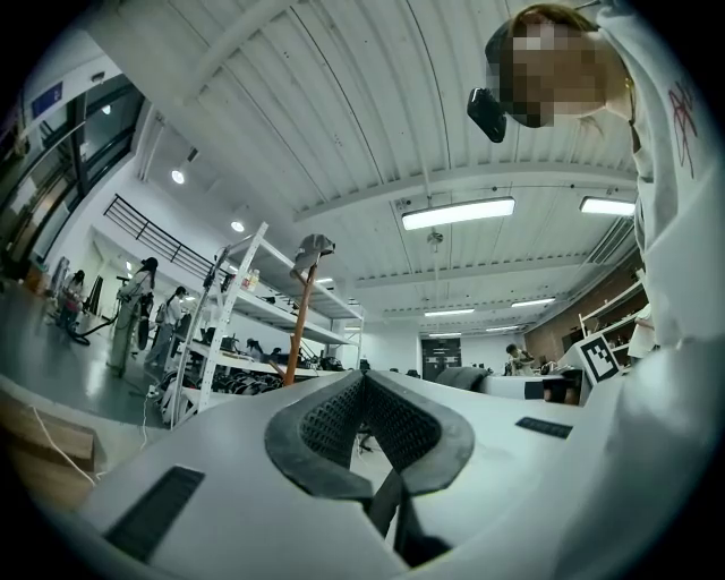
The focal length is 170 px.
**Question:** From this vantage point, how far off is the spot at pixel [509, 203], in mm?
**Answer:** 1270 mm

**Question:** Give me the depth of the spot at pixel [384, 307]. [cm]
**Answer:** 509.8 cm

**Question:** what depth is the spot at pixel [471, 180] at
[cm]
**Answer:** 134.0 cm

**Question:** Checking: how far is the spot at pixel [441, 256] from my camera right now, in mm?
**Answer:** 2737 mm

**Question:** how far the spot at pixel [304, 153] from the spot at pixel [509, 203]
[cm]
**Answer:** 210.5 cm

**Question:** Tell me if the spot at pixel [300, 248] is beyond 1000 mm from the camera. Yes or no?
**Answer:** No

